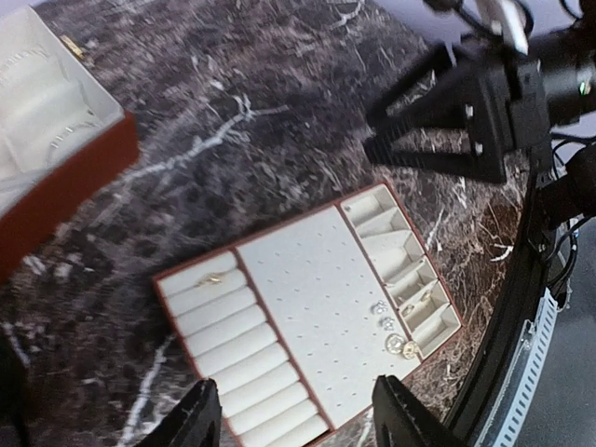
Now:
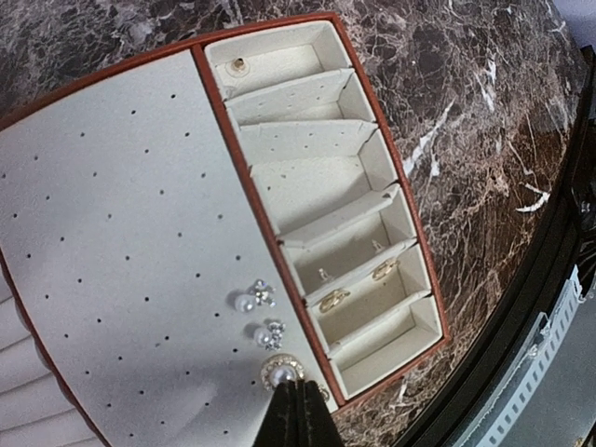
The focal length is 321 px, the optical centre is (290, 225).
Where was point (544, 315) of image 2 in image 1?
[528, 321]
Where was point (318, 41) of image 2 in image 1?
[378, 193]
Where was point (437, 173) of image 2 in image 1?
[440, 249]
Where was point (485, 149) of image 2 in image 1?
[465, 230]
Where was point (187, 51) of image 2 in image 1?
[334, 206]
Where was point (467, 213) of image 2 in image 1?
[460, 267]
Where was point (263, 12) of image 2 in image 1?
[348, 178]
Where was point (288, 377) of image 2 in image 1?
[397, 344]
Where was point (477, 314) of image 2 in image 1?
[480, 322]
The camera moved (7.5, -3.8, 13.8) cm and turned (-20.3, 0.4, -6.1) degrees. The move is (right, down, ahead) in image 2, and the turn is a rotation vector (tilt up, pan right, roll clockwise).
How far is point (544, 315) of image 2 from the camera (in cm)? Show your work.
Same point in image 1: (528, 321)
Lens distortion: too large to triangulate
Estimated depth: about 19.2 cm
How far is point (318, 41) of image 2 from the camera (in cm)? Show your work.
Same point in image 1: (378, 193)
Lens distortion: too large to triangulate
Estimated depth: about 12.4 cm
